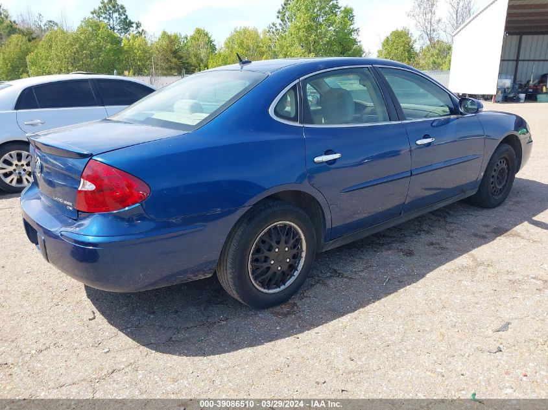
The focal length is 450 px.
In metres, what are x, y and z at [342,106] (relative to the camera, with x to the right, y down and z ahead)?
(0.52, -0.75, 3.38)

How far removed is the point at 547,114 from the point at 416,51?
4529 cm

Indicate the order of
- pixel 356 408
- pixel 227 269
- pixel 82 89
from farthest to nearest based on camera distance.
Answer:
pixel 82 89, pixel 227 269, pixel 356 408

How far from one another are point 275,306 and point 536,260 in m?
2.26

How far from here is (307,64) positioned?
330cm

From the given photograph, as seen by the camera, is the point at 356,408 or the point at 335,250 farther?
the point at 335,250

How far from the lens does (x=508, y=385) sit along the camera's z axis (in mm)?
2271

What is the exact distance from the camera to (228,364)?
8.17 feet

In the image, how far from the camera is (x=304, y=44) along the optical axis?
144ft

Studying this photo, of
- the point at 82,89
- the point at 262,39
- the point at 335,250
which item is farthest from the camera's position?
the point at 262,39

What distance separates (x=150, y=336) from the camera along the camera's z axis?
2.78 meters

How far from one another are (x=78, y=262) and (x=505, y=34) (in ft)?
122

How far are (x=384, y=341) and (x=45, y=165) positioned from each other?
2364mm

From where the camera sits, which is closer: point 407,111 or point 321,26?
point 407,111

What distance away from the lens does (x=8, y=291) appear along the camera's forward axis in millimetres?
3352

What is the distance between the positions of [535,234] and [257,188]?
3076mm

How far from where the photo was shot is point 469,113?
14.3 feet

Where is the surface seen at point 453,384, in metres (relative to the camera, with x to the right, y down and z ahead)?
(0.92, 0.92, 2.29)

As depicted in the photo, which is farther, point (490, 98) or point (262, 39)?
point (262, 39)

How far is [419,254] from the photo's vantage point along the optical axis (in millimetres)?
3875

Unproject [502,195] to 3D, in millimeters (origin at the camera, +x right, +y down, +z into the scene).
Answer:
(2623, -104, 5113)

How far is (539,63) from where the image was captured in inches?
1318

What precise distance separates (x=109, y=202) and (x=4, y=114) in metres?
4.61
